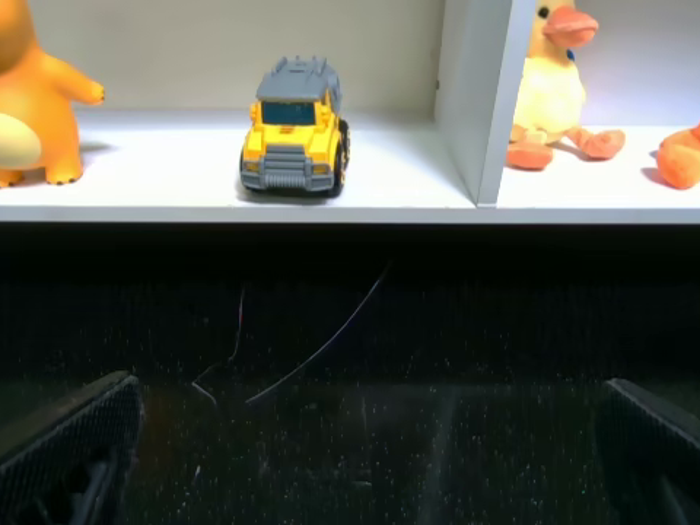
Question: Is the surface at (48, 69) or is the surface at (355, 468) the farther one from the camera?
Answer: The surface at (48, 69)

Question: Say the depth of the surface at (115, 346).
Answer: Roughly 32.2 centimetres

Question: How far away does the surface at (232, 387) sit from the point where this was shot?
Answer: Roughly 29.4 centimetres

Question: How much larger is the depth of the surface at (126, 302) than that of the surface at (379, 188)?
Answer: Roughly 4.8 centimetres

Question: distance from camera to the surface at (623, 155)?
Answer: Roughly 36.6 centimetres

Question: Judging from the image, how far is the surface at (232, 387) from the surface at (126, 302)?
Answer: Roughly 13.1 centimetres

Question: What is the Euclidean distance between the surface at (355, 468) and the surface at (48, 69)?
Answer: Roughly 30.1 centimetres

